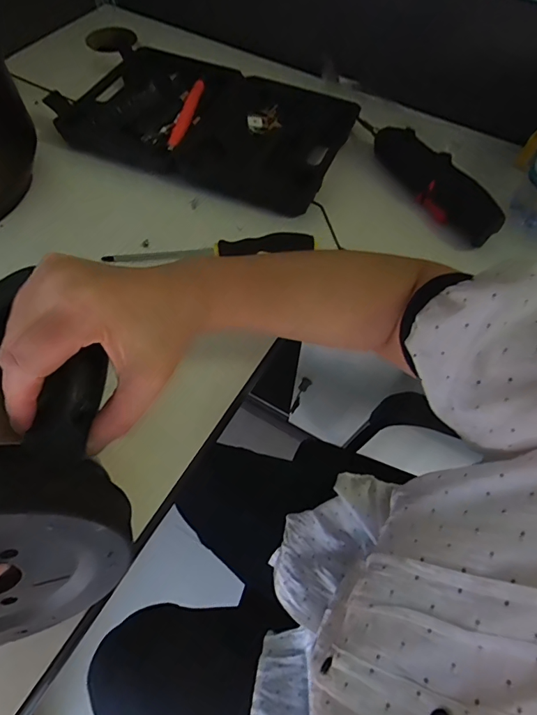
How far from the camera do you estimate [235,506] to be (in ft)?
2.033

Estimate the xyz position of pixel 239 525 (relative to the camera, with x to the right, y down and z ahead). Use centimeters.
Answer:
(-4.2, 24.2, 61.0)

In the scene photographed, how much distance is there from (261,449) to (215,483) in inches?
20.76

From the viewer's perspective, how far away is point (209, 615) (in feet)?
1.930

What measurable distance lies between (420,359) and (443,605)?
5.73 inches

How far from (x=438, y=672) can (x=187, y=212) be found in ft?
1.571

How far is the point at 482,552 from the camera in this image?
233mm

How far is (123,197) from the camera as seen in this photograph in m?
0.532

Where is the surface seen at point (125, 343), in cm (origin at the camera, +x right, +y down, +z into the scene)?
(-7.1, -0.7, 21.2)

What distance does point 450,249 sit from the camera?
47.8 centimetres

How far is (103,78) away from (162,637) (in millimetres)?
774

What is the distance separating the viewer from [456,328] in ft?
0.891

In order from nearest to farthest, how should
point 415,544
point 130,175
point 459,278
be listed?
point 415,544 < point 459,278 < point 130,175

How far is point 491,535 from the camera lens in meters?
0.234

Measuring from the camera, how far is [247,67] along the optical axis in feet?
2.131

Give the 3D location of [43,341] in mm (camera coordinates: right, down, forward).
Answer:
(-99, -7, 187)

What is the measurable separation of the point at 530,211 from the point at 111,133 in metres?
0.499

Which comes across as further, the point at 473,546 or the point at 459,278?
the point at 459,278

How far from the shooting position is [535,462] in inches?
9.17

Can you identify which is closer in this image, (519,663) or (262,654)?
(519,663)

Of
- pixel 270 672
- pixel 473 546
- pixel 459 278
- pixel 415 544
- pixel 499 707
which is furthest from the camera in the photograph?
pixel 270 672

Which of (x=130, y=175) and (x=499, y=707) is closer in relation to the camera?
(x=499, y=707)

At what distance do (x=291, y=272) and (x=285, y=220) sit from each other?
0.687ft
